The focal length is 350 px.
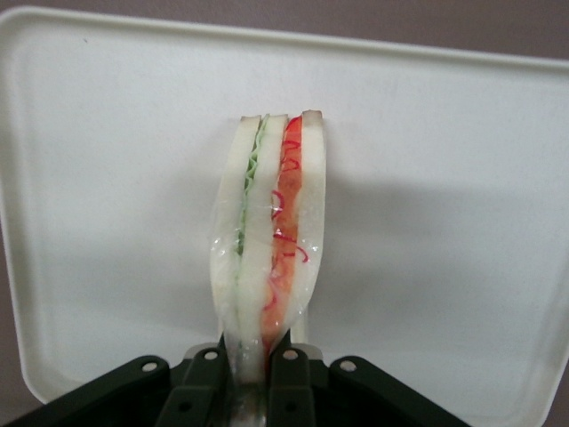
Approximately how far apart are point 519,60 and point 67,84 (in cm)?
25.9

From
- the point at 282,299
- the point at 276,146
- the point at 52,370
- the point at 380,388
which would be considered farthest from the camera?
the point at 52,370

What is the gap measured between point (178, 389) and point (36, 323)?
21.2cm

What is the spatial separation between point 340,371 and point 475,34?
0.193 metres

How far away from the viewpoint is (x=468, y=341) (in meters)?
0.242

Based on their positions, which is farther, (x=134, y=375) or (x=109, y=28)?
(x=109, y=28)

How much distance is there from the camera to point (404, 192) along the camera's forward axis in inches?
8.45

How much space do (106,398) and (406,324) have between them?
0.651 feet

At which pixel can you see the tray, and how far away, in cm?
[107, 178], 21.5 cm

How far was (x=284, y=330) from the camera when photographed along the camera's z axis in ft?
0.438

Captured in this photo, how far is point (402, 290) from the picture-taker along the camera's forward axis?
233 millimetres

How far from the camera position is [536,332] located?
0.785ft

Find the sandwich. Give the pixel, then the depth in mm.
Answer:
(271, 237), 144 mm

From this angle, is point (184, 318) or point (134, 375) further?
point (184, 318)

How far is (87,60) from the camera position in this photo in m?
0.196

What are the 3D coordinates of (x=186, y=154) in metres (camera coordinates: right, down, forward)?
(-0.062, -0.039, 0.210)

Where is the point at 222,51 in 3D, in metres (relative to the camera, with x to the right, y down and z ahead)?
(-0.036, -0.095, 0.194)

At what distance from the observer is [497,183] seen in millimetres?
212

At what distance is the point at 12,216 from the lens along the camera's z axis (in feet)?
0.727
